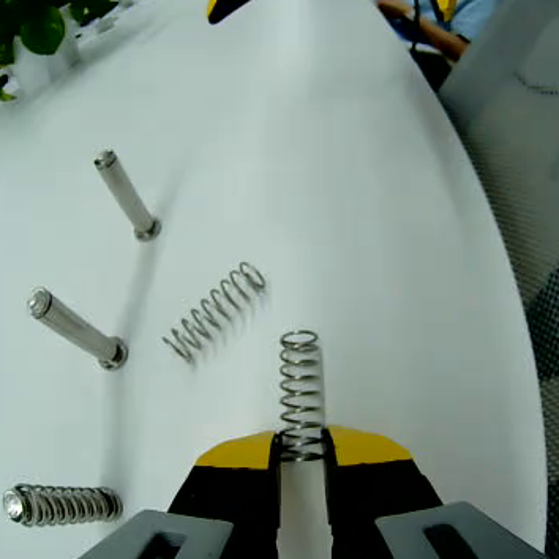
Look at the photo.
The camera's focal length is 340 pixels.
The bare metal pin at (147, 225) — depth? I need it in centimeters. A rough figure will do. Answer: approx. 18 cm
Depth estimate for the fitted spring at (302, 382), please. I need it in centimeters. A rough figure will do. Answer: approx. 14 cm
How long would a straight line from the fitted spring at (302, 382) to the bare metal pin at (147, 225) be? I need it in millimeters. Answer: approx. 124 mm
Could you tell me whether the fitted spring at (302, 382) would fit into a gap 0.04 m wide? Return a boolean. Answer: true
